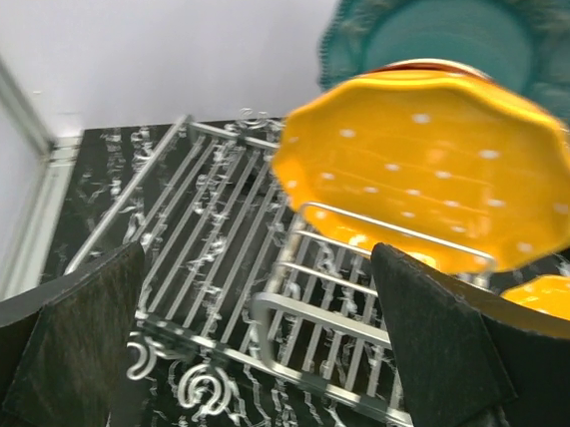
Aligning the TCP with the dish rack at (230, 250) requires a shift to the left.
The Euclidean distance from the gripper fingertips to the dark teal plate at (505, 18) is 0.264 meters.
